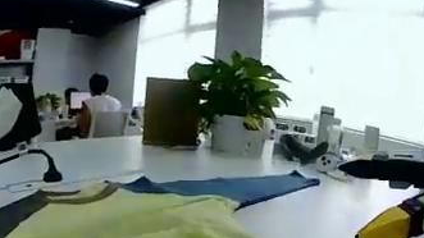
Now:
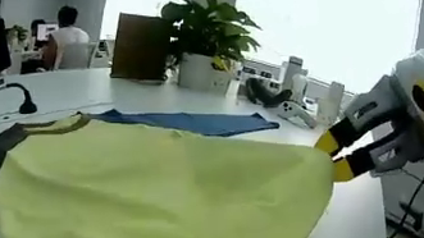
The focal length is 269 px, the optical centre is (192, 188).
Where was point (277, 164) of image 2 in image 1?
moved
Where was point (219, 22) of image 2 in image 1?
[247, 79]
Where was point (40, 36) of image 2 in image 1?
[73, 104]
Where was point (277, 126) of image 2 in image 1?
[317, 182]
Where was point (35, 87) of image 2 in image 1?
[59, 154]
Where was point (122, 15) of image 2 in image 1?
[149, 80]
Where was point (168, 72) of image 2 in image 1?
[201, 136]
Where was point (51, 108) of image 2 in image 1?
[81, 176]
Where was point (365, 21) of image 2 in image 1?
[386, 57]
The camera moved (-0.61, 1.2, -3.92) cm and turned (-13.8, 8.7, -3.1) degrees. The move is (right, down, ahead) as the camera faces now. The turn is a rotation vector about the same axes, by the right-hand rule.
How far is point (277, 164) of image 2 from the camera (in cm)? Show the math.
Match in image 1: it moved, so can't triangulate
Depth ≈ 22.3 cm
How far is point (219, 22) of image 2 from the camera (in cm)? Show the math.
Match in image 1: (247, 79)
Lens distortion: too large to triangulate
Depth ≈ 79.2 cm
